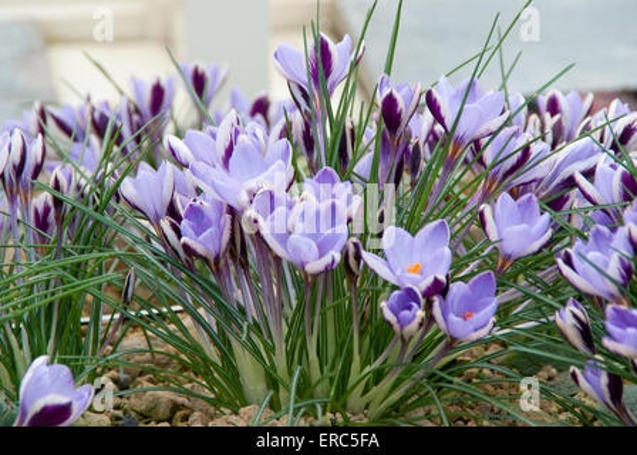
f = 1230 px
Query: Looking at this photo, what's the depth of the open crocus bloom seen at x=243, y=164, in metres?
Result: 0.452m
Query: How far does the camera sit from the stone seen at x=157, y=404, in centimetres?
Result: 52.2cm
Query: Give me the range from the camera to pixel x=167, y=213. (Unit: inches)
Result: 18.8in
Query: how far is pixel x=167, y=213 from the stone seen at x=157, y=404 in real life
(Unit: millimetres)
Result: 93mm
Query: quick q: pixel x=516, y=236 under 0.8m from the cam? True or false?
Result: True
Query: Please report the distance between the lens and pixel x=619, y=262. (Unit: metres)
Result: 0.427m
